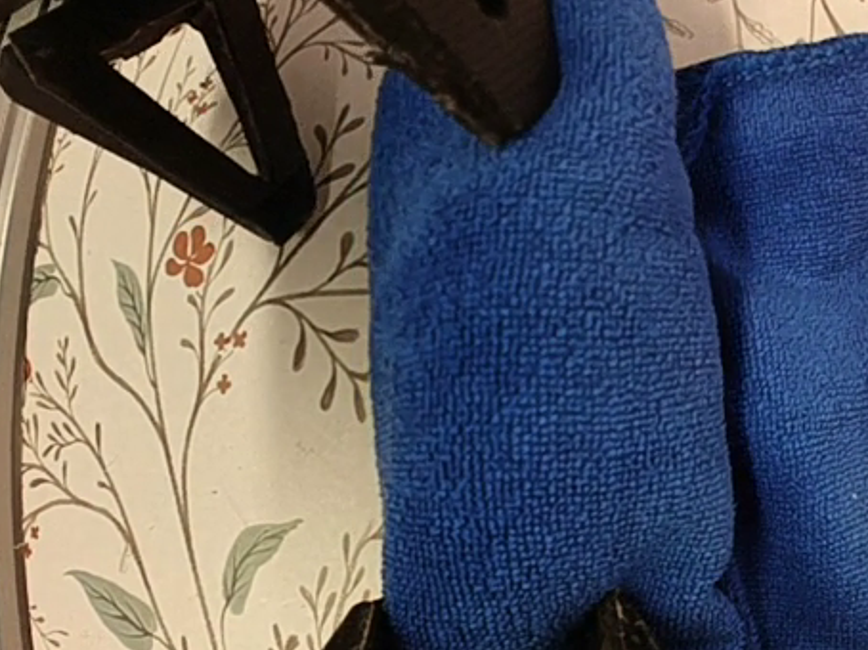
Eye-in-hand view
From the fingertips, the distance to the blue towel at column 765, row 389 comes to 60 millimeters.
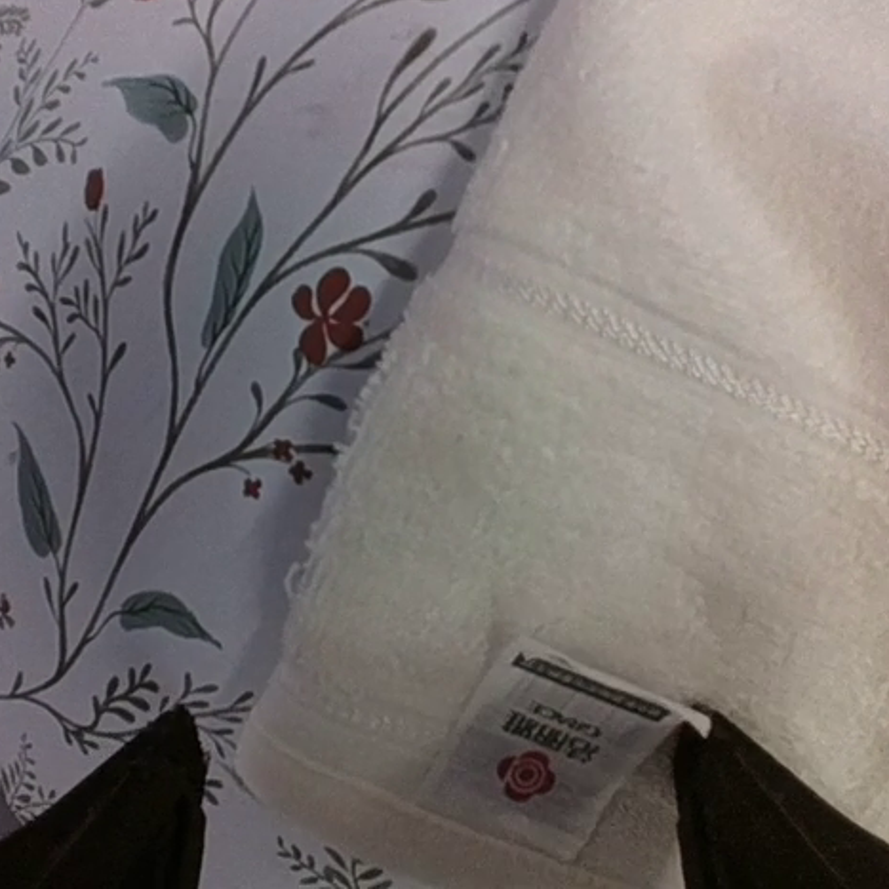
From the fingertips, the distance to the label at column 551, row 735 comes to 19 millimeters.
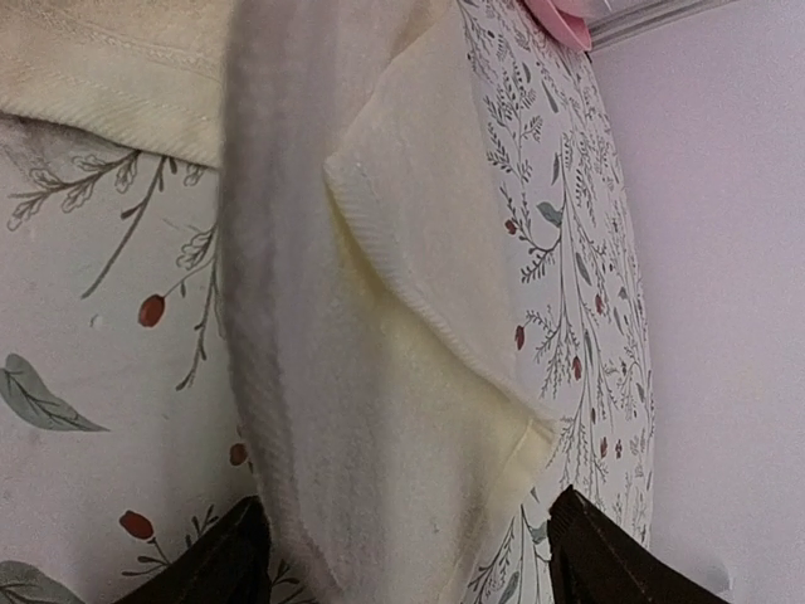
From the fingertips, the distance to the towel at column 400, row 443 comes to 42 millimeters.
